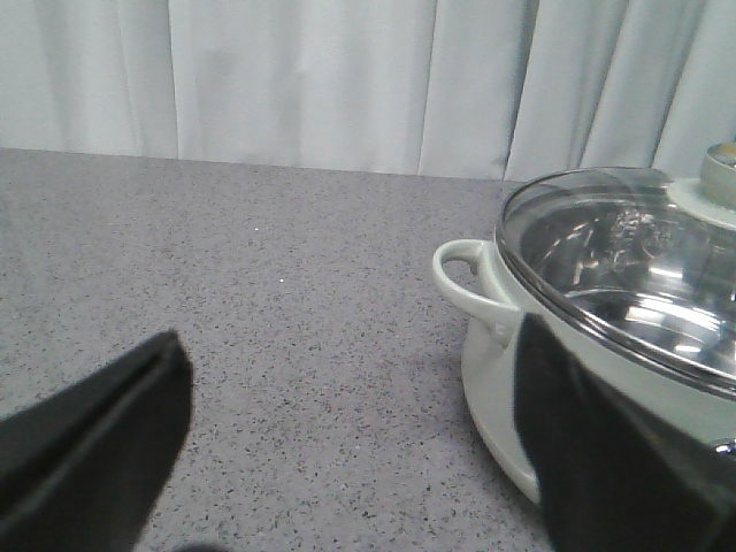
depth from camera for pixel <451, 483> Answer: 0.337 metres
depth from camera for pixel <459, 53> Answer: 0.674 metres
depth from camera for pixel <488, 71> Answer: 0.684 metres
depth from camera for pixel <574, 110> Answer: 0.701 metres
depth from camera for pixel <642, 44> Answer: 0.659 metres
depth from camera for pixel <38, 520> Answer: 0.067 metres
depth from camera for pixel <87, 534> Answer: 0.076 metres
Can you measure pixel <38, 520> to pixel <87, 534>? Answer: 0.011 metres
